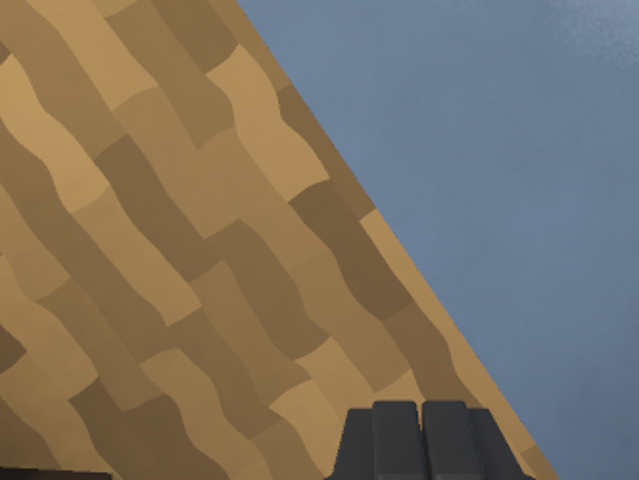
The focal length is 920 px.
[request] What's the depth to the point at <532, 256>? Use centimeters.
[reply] 30.1
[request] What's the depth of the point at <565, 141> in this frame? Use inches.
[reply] 11.4
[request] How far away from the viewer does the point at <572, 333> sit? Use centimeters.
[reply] 30.8
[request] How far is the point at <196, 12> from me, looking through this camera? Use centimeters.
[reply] 28.7
